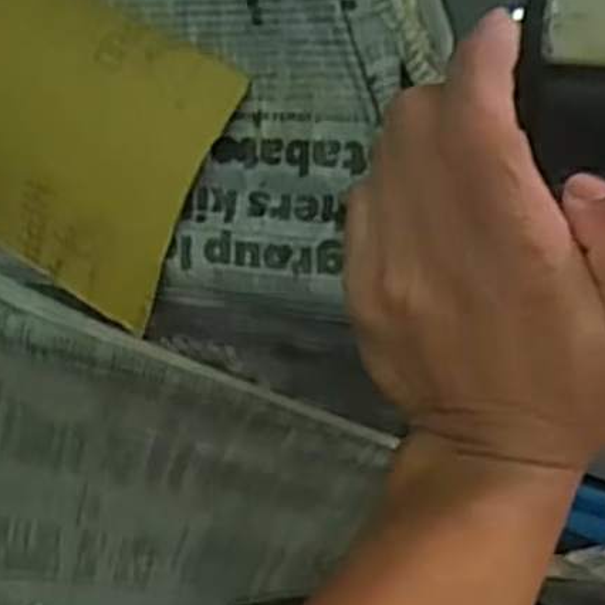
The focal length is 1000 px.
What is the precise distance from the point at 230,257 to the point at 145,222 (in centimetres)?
3.5

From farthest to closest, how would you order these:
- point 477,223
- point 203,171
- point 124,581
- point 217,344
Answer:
1. point 124,581
2. point 217,344
3. point 203,171
4. point 477,223

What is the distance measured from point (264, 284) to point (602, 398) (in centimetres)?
12.8

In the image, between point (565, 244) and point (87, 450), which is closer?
point (565, 244)

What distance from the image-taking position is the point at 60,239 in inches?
15.62

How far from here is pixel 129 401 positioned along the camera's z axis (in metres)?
0.532

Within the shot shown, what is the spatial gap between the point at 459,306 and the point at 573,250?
0.121 feet

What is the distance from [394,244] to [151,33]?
0.460 feet

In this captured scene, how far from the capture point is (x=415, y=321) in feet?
1.029

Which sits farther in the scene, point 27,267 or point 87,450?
point 87,450

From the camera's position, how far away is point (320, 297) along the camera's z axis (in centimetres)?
36.2

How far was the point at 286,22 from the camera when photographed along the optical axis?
0.358 m

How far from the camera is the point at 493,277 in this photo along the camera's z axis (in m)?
0.291

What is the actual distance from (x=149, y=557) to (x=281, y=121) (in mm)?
374

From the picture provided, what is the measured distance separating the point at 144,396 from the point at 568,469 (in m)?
0.260

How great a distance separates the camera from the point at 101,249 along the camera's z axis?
386mm

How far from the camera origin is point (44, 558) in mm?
633

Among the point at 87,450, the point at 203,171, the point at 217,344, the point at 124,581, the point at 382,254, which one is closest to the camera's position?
the point at 382,254

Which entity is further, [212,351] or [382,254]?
[212,351]

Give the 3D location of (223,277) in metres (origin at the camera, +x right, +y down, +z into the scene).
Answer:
(-0.029, -0.009, 0.374)

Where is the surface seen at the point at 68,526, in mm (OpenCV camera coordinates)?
(-147, 141, 624)

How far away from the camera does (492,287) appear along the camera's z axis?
294mm

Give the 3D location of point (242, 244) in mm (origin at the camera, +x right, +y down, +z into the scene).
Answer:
(-22, -21, 366)
